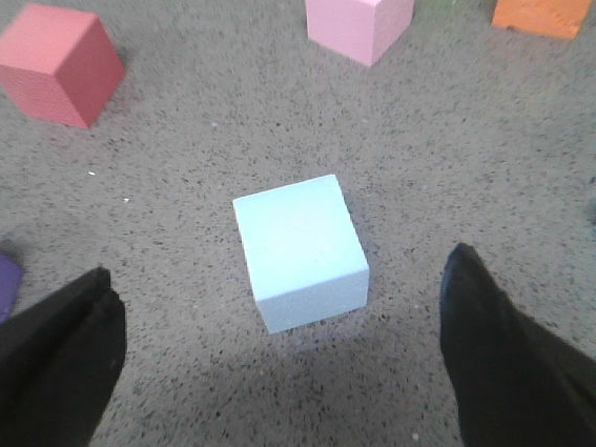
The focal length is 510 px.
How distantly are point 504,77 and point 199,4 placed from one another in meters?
0.266

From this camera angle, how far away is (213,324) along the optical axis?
31.2cm

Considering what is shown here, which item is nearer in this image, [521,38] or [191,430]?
[191,430]

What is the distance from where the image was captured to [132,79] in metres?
0.414

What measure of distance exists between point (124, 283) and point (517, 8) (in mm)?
347

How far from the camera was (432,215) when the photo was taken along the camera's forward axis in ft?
1.093

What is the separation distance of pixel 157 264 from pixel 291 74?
181mm

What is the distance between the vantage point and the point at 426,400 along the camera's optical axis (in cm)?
28.3

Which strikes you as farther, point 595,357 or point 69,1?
point 69,1

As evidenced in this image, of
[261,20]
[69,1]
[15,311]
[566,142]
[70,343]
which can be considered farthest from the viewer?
[69,1]

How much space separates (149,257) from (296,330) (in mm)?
108

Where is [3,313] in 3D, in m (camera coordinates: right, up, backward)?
(-0.178, -0.054, -0.316)

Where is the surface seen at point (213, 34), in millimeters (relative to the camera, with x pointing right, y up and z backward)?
(-72, 161, -432)

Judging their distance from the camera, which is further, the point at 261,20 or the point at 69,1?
the point at 69,1

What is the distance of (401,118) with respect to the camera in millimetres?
372

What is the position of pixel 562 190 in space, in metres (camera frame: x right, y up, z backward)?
(0.170, 0.021, -0.333)

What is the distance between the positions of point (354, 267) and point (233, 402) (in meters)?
0.104

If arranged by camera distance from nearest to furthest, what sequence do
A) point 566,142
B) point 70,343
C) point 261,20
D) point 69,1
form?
point 70,343
point 566,142
point 261,20
point 69,1

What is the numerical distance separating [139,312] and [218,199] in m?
0.089

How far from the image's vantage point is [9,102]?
413 millimetres

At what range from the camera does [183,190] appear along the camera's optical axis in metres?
0.358

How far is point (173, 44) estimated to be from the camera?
42.9cm

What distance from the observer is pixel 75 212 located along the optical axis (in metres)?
0.356
